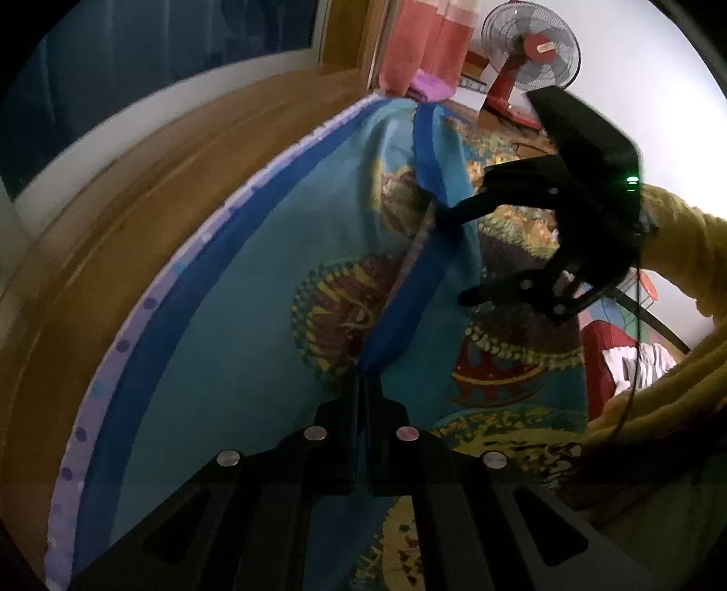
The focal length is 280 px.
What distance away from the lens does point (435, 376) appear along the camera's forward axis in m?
0.202

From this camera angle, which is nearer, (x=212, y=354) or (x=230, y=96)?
(x=212, y=354)

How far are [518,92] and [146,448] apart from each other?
4.982ft

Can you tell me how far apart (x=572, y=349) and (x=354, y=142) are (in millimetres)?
408

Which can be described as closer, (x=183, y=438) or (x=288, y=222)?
(x=183, y=438)

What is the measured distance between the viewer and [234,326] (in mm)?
194

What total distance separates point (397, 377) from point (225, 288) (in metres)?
0.153

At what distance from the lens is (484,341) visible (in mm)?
225

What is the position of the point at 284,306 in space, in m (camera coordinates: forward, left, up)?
(0.211, 0.061, 0.001)

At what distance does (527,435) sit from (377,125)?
524mm

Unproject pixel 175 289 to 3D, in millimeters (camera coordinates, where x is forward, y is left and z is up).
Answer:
(195, 157, 16)

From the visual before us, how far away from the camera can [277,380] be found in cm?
18.1

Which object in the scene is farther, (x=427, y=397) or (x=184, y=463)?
(x=427, y=397)

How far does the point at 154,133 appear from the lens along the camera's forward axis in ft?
0.673

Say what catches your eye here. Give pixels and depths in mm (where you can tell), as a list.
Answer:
- red fan (527, 49)
- purple dotted strip (122, 345)
- yellow sleeve (682, 240)
- pink curtain (422, 41)
- patterned bedcover (513, 345): 228 mm
- teal patterned cloth (236, 341): 189 mm

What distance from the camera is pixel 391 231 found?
0.906 ft

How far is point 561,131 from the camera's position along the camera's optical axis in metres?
0.118

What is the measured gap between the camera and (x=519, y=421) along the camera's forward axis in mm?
188
